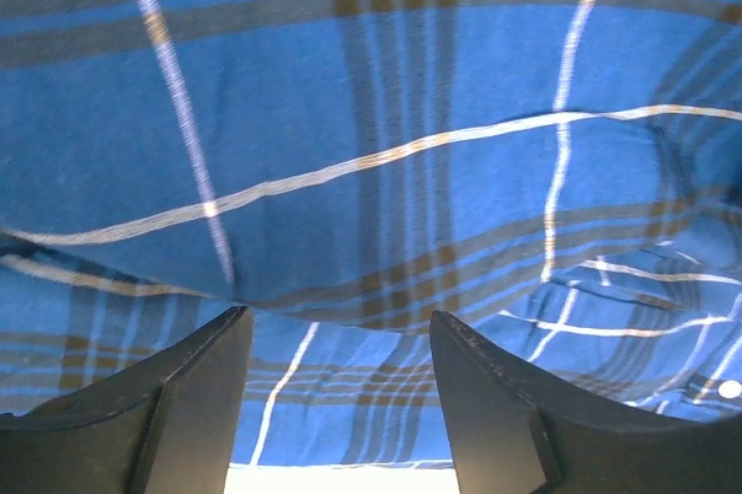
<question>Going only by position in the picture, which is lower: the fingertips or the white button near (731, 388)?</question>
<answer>In the picture, the white button near (731, 388) appears lower than the fingertips.</answer>
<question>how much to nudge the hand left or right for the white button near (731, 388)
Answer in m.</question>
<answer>Around 0.257 meters to the right.</answer>
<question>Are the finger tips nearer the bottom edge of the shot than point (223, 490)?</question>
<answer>No.</answer>
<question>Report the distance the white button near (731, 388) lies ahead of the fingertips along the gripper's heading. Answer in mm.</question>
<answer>Estimated 57 millimeters.</answer>
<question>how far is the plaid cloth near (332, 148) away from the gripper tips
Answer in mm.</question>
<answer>I'd put it at 52 millimeters.</answer>
